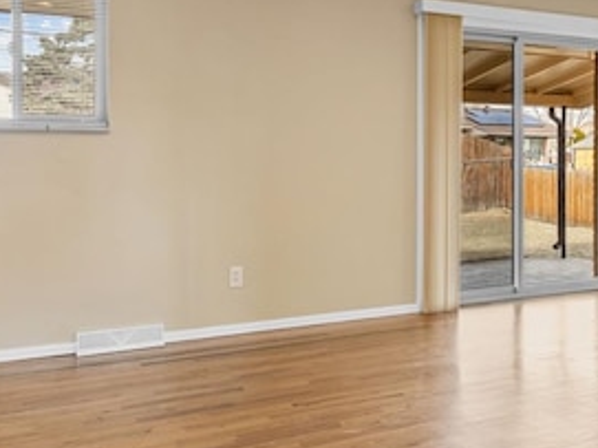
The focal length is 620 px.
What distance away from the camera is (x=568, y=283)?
5005 millimetres

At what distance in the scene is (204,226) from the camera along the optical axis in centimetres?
391

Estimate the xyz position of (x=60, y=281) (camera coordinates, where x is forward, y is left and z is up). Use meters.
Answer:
(3.68, 1.32, -0.30)

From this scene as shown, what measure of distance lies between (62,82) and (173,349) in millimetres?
1652

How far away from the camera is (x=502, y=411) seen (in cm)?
271

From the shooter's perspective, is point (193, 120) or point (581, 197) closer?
point (193, 120)

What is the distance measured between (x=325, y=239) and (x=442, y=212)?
874mm

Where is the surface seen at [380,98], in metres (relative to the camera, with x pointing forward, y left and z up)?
(4.23, -0.59, 0.89)

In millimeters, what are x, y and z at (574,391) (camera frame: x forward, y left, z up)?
(2893, -1327, -792)

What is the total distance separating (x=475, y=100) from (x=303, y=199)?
1.68 m

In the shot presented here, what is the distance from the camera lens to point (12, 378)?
336cm

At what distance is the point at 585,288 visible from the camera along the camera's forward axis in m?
5.00

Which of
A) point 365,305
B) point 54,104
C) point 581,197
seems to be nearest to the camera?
point 54,104

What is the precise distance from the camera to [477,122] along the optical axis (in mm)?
4657

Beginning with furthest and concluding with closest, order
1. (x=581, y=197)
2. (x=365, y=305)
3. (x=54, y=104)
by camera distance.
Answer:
(x=581, y=197) → (x=365, y=305) → (x=54, y=104)

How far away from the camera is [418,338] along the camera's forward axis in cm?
385

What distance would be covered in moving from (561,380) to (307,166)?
79.2 inches

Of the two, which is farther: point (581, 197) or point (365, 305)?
point (581, 197)

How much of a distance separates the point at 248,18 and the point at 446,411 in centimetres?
260

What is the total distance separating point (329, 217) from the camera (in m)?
4.18

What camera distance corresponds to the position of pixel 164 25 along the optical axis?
371cm

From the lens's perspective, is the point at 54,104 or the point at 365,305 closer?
the point at 54,104

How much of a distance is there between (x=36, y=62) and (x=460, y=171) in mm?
2829
